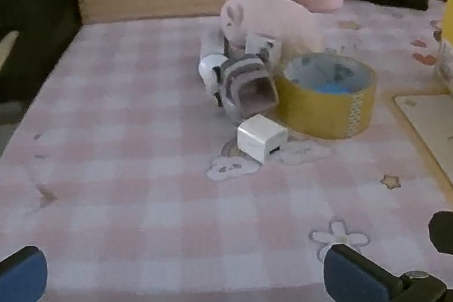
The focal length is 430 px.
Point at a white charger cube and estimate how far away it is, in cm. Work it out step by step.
Position in the image: (261, 137)
Edge pixels: (239, 126), (279, 148)
Size in the image = √((279 - 239)² + (148 - 126)²) = 46 px
Actual size ≈ 3.6 cm
Depth = focal length × actual size / size in the image = 430 × 3.6 / 46 = 33.7 cm
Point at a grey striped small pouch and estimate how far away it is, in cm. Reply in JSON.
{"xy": [247, 88], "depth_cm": 34.3}
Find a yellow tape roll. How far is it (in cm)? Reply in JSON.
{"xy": [328, 96], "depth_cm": 33.5}
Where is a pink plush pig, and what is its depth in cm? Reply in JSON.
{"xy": [272, 17], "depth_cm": 40.4}
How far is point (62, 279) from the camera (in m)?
0.26
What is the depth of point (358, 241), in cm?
26.4
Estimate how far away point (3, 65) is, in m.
0.50
